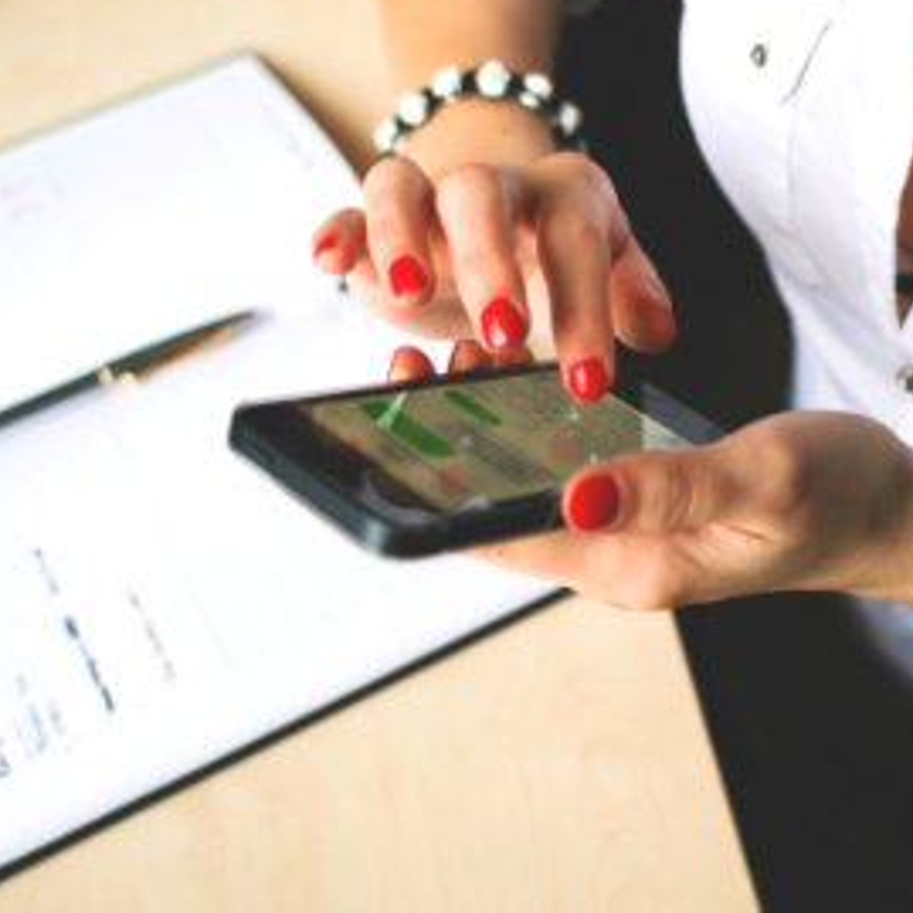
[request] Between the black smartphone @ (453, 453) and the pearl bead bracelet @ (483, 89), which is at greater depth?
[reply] The pearl bead bracelet
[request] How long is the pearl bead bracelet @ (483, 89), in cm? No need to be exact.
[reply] ~6 cm
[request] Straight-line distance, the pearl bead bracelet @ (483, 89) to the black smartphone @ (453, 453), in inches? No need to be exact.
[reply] ~9 in
